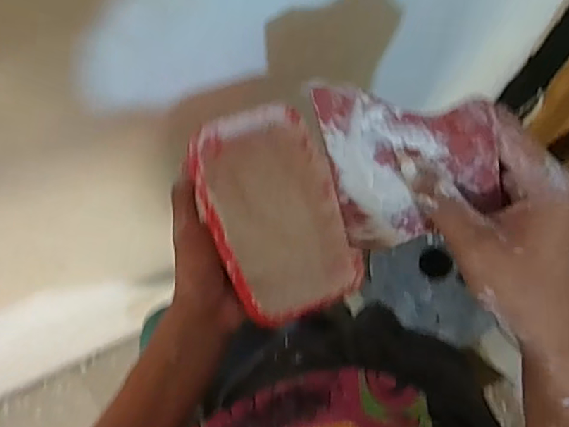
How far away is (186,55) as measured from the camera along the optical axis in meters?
0.392

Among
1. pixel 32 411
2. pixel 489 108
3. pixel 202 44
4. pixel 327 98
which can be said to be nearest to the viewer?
pixel 489 108

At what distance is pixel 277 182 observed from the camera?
1.537 feet

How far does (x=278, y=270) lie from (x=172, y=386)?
4.98 inches

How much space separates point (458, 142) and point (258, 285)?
0.220 metres

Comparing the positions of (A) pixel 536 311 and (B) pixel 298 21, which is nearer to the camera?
(A) pixel 536 311

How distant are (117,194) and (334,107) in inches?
14.83

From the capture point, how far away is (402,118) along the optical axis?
0.988ft

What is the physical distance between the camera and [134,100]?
421mm

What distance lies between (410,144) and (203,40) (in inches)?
6.79

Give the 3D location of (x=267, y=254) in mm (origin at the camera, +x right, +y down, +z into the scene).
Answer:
(-14, 35, 457)

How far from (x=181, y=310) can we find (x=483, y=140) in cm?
27.0

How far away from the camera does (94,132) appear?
1.447 ft

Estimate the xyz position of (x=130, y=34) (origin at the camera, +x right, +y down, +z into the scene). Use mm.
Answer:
(-98, -113, 334)

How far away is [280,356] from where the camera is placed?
1.834 feet

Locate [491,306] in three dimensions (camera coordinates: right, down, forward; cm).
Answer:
(11.4, 5.1, 29.0)

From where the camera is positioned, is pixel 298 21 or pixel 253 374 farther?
pixel 253 374

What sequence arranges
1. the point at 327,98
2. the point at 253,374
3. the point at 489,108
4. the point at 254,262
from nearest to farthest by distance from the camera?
the point at 489,108
the point at 327,98
the point at 254,262
the point at 253,374

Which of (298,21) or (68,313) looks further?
(68,313)

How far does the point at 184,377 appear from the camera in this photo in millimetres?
423

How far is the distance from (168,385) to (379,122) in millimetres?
266

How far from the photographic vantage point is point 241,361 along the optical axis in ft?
1.873

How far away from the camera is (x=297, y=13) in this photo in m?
0.403
